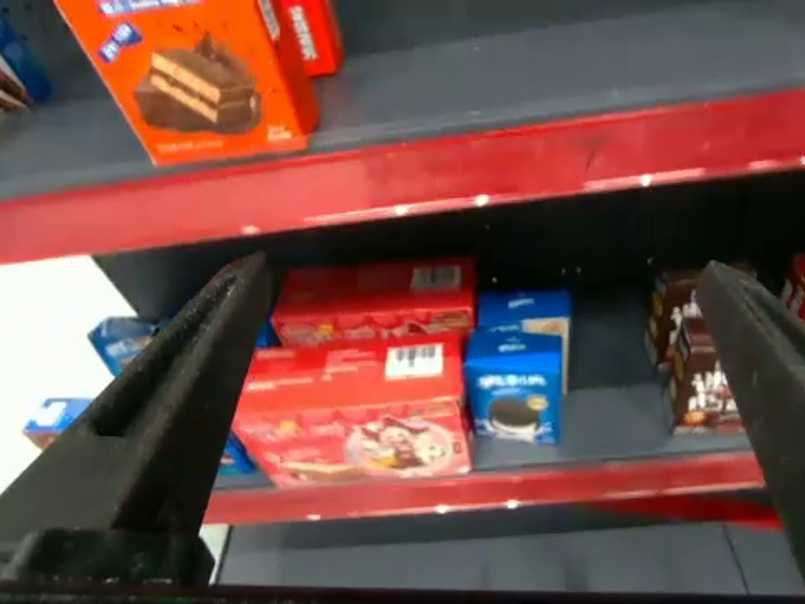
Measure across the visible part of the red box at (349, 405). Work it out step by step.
Real size ≈ 18.5 cm
Endpoints: (344, 344), (355, 478)
Size in the image = √((355 - 344)² + (478 - 344)²) = 134 px
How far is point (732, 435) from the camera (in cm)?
67.0
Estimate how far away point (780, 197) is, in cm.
71.8
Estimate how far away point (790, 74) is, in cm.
30.5
